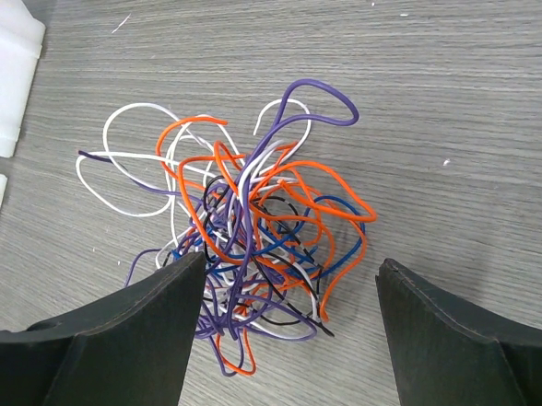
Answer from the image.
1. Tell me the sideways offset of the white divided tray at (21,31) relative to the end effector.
The lateral move that lines the hand up with the white divided tray at (21,31) is 0.272 meters left.
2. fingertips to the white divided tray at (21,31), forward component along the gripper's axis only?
In the pointing direction, the distance still to close between the jaws and the white divided tray at (21,31) is 0.290 meters.
